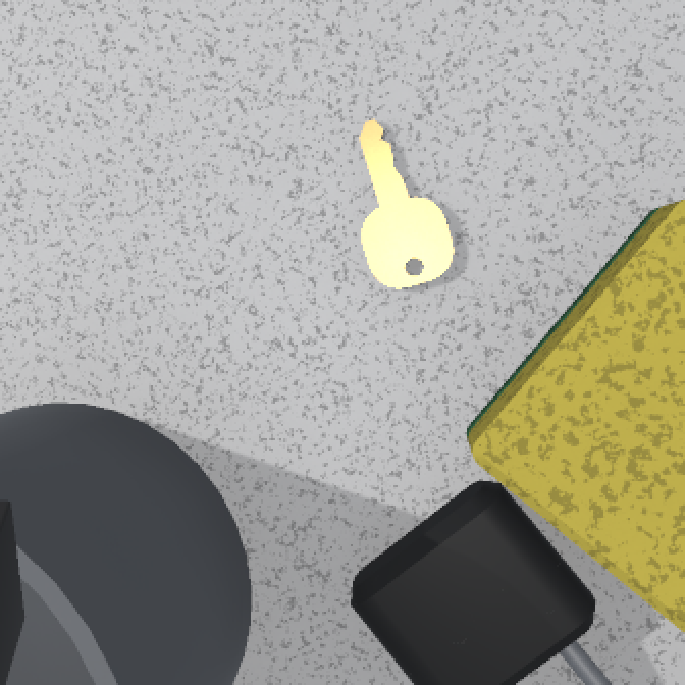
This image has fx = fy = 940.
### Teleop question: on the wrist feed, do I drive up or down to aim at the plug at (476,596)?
down

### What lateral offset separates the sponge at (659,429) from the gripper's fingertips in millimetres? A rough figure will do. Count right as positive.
50

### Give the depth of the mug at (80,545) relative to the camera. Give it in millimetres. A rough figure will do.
144

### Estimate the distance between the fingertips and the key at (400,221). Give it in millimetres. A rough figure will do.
112

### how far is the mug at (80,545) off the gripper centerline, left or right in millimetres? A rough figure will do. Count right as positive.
-52

